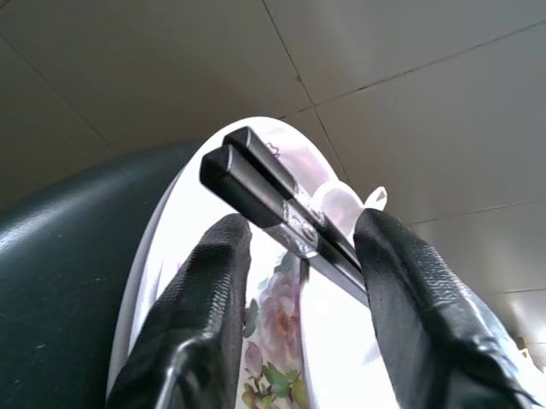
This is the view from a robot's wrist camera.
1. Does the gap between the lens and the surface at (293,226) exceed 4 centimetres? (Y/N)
Y
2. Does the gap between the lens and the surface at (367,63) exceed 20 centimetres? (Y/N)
Y
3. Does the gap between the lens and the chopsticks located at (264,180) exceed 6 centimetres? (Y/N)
Y
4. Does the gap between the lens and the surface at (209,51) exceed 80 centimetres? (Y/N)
N
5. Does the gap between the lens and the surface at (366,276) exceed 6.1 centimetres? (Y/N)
Y
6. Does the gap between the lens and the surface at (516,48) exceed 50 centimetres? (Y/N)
N
